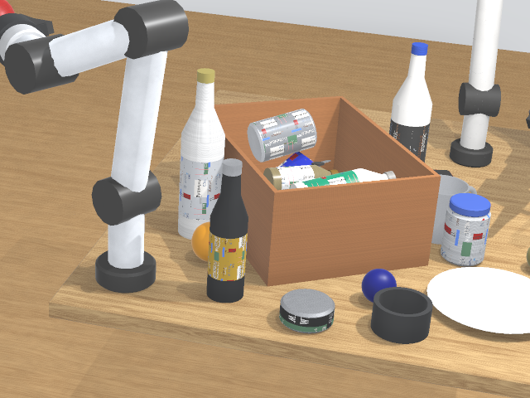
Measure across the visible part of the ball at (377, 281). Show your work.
Physical span ≈ 5.3 cm
Opposite edges: (363, 292), (390, 273)
Span in the image = √((390 - 363)² + (292 - 273)²) = 33 px
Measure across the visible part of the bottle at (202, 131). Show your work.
Physical span ≈ 27.7 cm
Opposite edges: (198, 224), (206, 68)
Span in the image = √((206 - 198)² + (224 - 68)²) = 156 px
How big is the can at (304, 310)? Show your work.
Physical span ≈ 8.3 cm
Opposite edges: (280, 310), (334, 310)
Span in the image = 334 - 280 = 54 px
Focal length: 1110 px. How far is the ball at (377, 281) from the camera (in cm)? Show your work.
Depth = focal length × physical span / span in the image = 1110 × 5.3 / 33 = 178.3 cm
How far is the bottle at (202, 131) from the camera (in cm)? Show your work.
Depth = focal length × physical span / span in the image = 1110 × 27.7 / 156 = 197.1 cm
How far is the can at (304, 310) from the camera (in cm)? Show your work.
Depth = focal length × physical span / span in the image = 1110 × 8.3 / 54 = 170.6 cm
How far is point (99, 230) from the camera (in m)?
3.95
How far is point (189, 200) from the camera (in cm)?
192.8
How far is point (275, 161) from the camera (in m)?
2.19
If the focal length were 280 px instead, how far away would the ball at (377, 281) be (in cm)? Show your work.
Depth = focal length × physical span / span in the image = 280 × 5.3 / 33 = 45.0 cm
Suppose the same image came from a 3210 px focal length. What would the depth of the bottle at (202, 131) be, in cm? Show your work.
Depth = focal length × physical span / span in the image = 3210 × 27.7 / 156 = 570.0 cm
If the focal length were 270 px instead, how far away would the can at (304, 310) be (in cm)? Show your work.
Depth = focal length × physical span / span in the image = 270 × 8.3 / 54 = 41.5 cm
